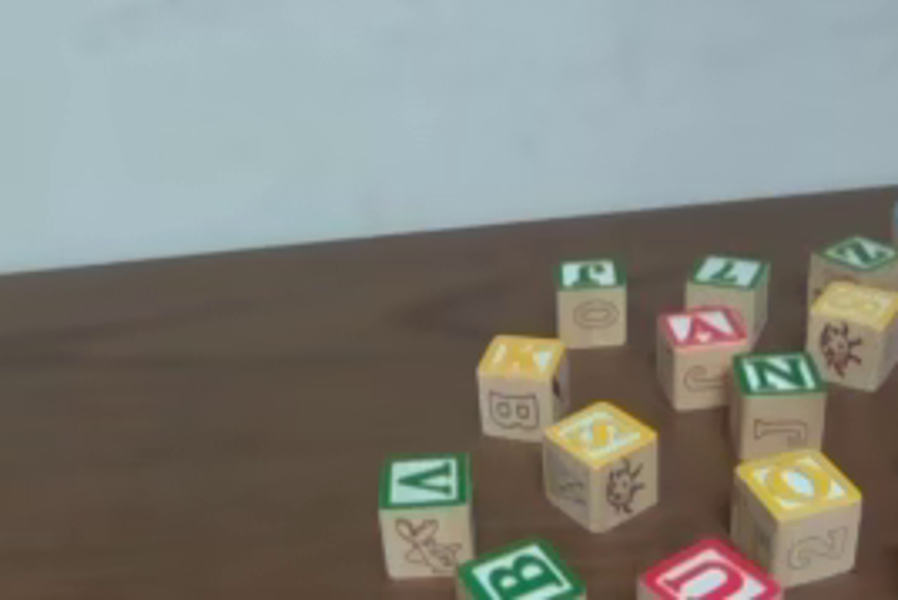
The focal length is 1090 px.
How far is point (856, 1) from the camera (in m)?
0.556
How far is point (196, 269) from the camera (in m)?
0.620
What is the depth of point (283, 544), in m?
0.398
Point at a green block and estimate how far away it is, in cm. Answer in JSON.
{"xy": [517, 581], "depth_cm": 32.4}
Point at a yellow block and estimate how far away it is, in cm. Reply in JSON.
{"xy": [792, 477], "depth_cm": 34.8}
